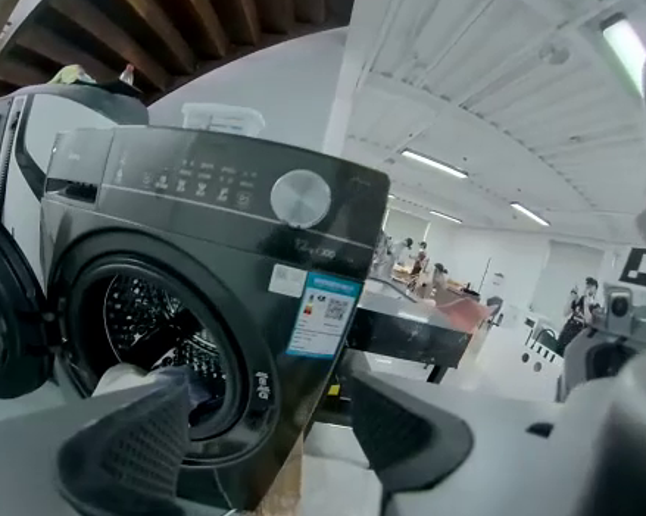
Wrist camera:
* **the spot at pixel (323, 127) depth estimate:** 1626 millimeters.
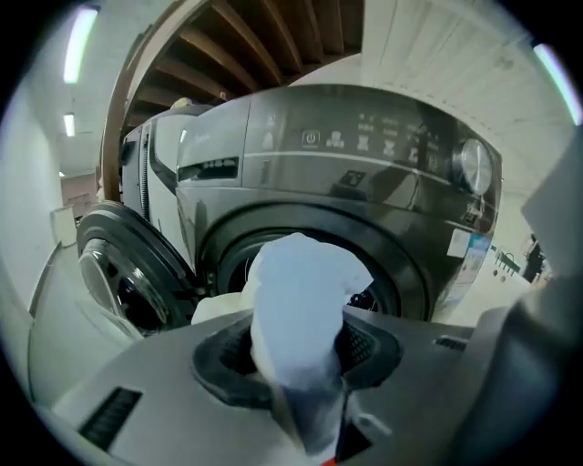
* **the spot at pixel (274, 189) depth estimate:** 159 millimeters.
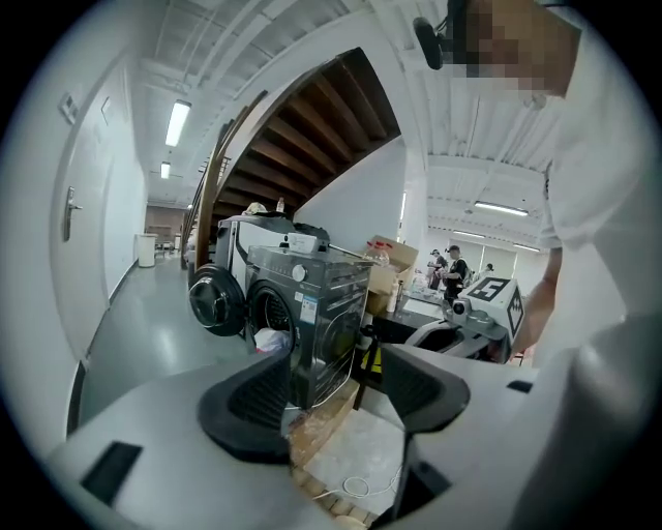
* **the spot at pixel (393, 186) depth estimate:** 1761 millimeters.
